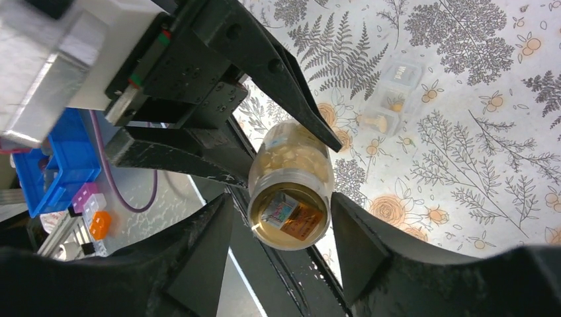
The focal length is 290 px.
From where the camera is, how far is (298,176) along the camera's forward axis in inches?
5.36

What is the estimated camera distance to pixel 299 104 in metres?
0.169

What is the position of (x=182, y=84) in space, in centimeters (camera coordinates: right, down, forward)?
(-5.3, -4.1, 15.0)

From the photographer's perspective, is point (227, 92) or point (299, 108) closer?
point (299, 108)

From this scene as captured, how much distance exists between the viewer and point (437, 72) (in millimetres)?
317

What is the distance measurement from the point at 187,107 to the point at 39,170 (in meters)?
0.802

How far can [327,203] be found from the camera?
5.37 inches

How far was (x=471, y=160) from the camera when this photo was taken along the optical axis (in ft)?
0.991

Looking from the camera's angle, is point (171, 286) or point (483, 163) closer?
point (171, 286)

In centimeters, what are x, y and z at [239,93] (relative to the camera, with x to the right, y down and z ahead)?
(-3.2, -5.0, 20.8)

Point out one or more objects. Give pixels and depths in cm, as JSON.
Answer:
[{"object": "small colourless pill box", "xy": [392, 98], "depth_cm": 33.2}]

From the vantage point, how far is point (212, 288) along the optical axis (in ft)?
0.349

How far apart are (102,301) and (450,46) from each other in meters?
0.370

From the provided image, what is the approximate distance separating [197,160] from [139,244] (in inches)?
3.67

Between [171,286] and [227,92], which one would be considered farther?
[227,92]

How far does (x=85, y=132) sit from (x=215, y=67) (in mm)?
693

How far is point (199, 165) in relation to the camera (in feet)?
0.567

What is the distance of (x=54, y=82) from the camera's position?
8.3 centimetres
